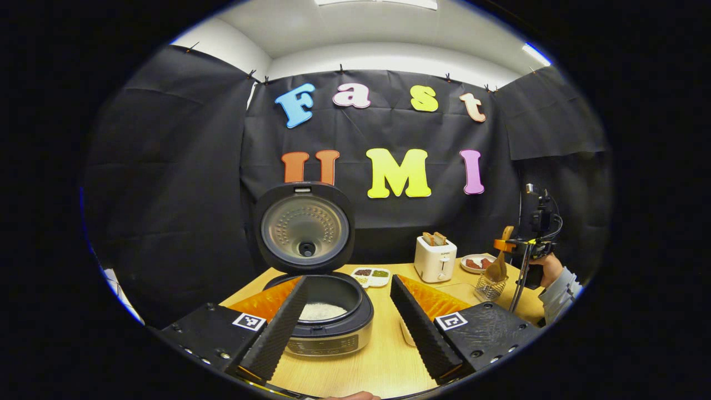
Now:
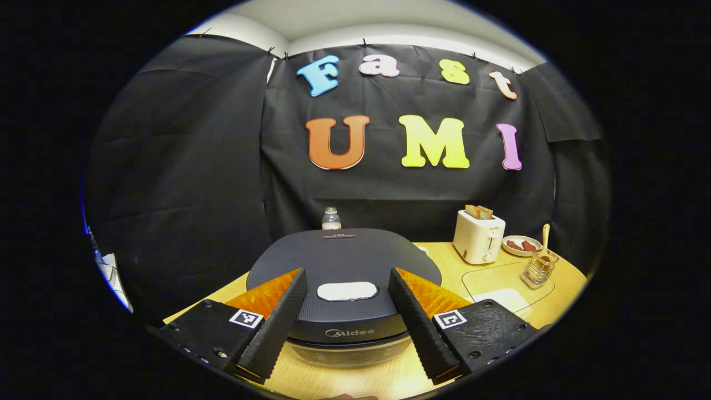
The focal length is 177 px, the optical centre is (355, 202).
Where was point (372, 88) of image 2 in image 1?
[344, 120]
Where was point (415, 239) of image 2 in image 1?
[380, 261]
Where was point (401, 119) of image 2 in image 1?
[368, 152]
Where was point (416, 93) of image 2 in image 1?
[384, 125]
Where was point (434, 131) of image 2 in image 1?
[398, 163]
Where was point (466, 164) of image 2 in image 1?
[428, 193]
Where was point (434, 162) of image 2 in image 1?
[398, 193]
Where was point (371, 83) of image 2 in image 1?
[343, 115]
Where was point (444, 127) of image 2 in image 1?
[408, 158]
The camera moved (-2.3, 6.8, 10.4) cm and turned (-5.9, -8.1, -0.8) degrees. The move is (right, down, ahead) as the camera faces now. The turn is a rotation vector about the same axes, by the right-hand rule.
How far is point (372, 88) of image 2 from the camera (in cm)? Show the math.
In image 1: (344, 120)
Lens distortion: too large to triangulate
Estimated depth: about 72.9 cm
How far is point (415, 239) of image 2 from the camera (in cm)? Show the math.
In image 1: (380, 261)
Lens distortion: too large to triangulate
Estimated depth: about 80.3 cm
